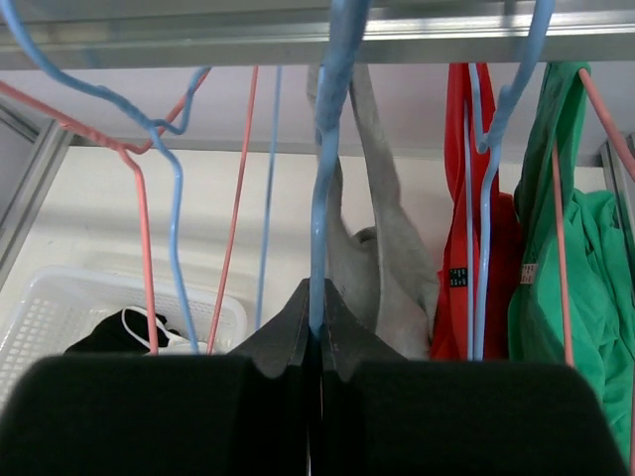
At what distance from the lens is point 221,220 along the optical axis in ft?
2.183

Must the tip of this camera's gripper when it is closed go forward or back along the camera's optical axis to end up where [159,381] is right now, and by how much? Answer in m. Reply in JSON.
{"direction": "back", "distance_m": 0.117}

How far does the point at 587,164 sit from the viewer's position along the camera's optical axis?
0.604 m

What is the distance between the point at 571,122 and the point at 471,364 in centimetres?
29.2

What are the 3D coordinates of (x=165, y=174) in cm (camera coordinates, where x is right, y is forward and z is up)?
(-28.8, 72.4, 13.0)

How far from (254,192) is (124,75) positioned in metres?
0.274

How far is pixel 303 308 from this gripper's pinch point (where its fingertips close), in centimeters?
3.9

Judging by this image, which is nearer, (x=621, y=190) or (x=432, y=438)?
(x=432, y=438)

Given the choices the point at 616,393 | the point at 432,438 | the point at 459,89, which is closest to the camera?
the point at 432,438

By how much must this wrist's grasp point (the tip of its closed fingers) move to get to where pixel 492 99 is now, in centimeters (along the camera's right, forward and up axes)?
(13.2, 13.9, 12.5)

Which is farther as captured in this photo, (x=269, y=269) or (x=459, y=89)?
(x=269, y=269)

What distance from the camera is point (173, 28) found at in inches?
5.02

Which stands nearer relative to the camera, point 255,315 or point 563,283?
point 563,283

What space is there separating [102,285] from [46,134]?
0.432 m

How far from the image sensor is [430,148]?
65.5cm

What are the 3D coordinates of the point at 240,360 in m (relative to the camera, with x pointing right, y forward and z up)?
(-0.007, 0.034, -0.010)

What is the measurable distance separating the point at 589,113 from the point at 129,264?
748 millimetres

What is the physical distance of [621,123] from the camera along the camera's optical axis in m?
0.549

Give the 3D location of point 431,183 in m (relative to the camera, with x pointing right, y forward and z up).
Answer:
(0.183, 0.628, 0.096)

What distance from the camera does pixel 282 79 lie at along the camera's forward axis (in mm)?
565

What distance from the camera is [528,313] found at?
0.278 m

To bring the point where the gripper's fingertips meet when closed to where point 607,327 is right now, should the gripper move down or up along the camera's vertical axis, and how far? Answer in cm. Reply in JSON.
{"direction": "down", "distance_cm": 8.6}

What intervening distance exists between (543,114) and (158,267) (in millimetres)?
585

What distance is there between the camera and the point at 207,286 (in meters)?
0.622

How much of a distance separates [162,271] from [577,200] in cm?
65.2

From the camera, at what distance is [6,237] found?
0.690m

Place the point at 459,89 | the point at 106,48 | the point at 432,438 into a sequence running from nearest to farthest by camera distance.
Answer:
1. the point at 432,438
2. the point at 106,48
3. the point at 459,89
